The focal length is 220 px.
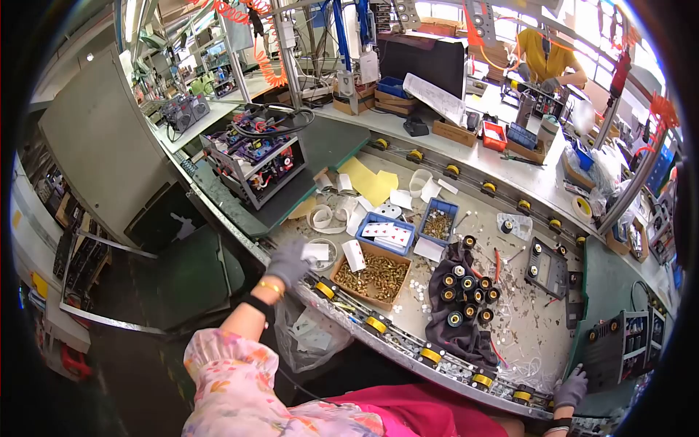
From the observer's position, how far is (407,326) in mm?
469

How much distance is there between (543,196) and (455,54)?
640 millimetres

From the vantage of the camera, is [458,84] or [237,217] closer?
[237,217]

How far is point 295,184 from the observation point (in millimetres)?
691

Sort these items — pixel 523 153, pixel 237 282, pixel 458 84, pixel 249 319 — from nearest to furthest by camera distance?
pixel 249 319, pixel 523 153, pixel 458 84, pixel 237 282

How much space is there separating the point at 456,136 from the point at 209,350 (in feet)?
3.05

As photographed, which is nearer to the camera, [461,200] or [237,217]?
[237,217]

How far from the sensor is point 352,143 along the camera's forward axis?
0.82 metres

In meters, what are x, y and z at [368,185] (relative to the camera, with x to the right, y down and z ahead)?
(0.057, -0.098, 0.766)

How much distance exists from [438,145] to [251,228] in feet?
2.27

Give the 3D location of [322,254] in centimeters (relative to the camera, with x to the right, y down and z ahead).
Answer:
(-8.0, 11.1, 60.3)

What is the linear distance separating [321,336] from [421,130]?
778 millimetres

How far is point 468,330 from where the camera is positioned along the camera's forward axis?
1.421 feet

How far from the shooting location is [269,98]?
248.5cm

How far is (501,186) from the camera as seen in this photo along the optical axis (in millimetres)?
634

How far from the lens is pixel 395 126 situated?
0.83 m

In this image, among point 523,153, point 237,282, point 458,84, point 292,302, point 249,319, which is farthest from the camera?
point 237,282

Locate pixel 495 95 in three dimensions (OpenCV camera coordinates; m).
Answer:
(0.970, -0.791, 1.116)

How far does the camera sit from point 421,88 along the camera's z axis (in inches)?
31.04

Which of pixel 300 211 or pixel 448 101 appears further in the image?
pixel 448 101

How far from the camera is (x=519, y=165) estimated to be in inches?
26.31

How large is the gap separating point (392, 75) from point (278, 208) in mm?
747

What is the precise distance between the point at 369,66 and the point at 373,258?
613 millimetres
